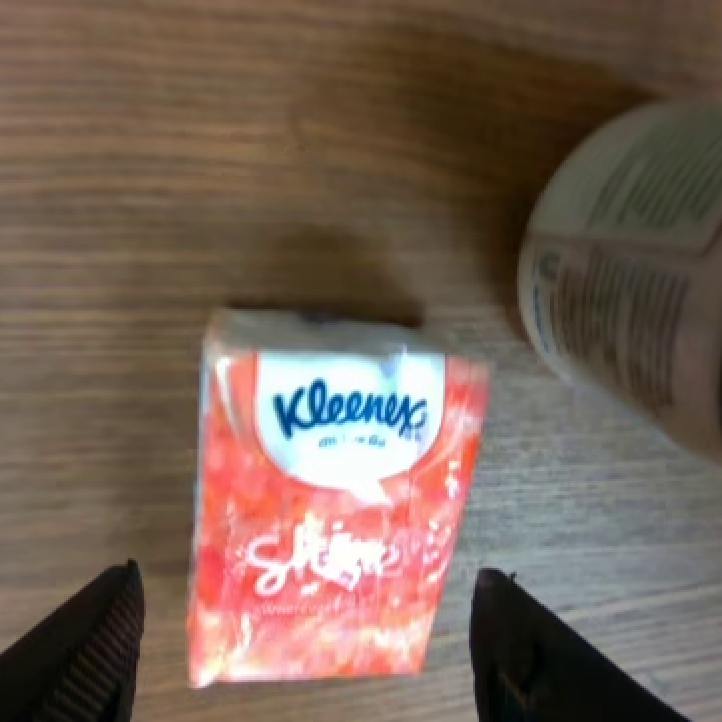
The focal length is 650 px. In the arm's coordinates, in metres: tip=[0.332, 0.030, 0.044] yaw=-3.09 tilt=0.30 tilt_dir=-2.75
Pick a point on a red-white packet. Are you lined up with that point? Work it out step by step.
Red-white packet: pixel (341, 402)
Spot straight below the gripper: (270, 515)
Gap right in the image ≈ 0.013 m
Gap up in the image ≈ 0.021 m
Image right, in the arm's axes = (cos(yaw), sin(yaw)) = (cos(-3.09), sin(-3.09)) = (-0.999, -0.052)
Image up, in the arm's axes = (-sin(yaw), cos(yaw)) = (0.052, -0.999)
Move = gap right * image right + gap up * image up = 0.013 * (-0.999, -0.052) + 0.021 * (0.052, -0.999) = (-0.012, -0.022) m
New position = tip + move = (0.332, 0.030) + (-0.012, -0.022) = (0.320, 0.008) m
Distance to move = sqrt((-0.012)^2 + (-0.022)^2) = 0.025 m
Lined up (within 0.02 m)? 0.025 >= 0.02, so no
